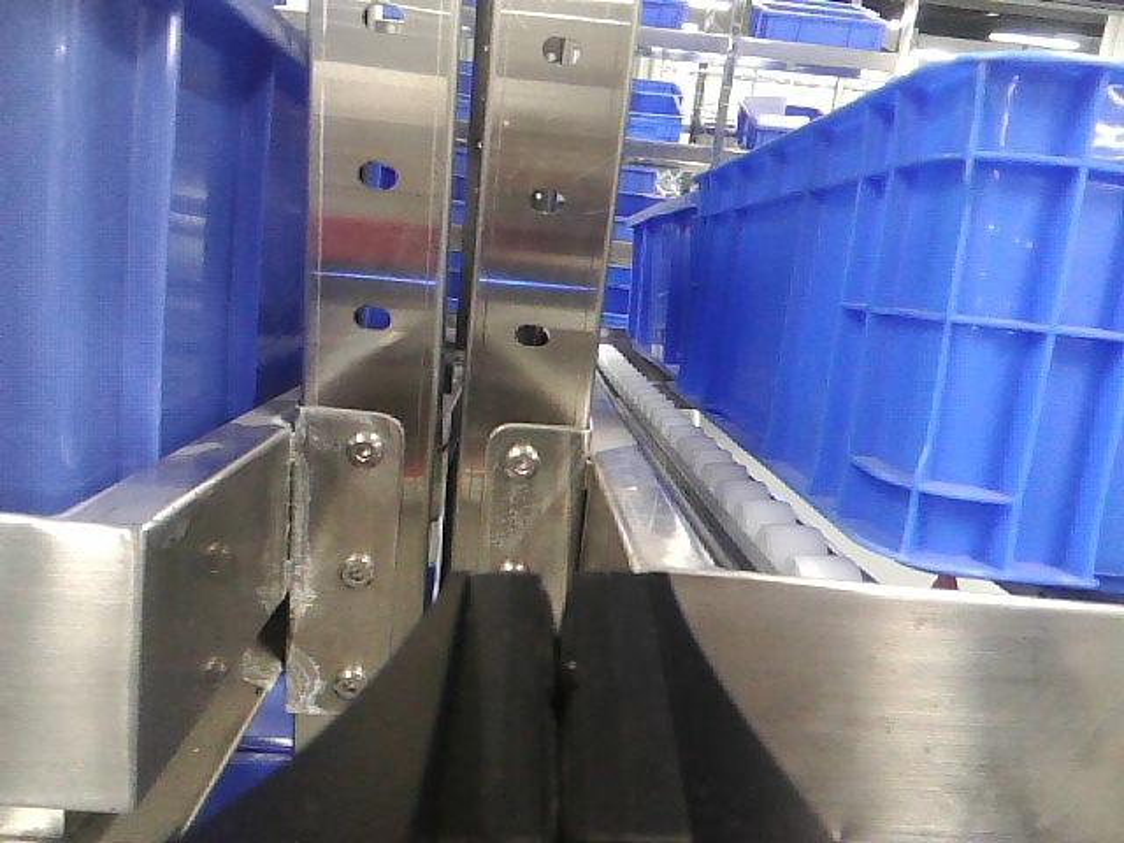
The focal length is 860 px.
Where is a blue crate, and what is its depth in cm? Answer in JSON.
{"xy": [914, 299], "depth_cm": 27.5}
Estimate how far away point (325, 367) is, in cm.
28.2
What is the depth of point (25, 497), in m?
0.233
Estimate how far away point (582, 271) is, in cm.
29.3
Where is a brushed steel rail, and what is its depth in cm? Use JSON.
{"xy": [843, 705], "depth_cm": 21.0}
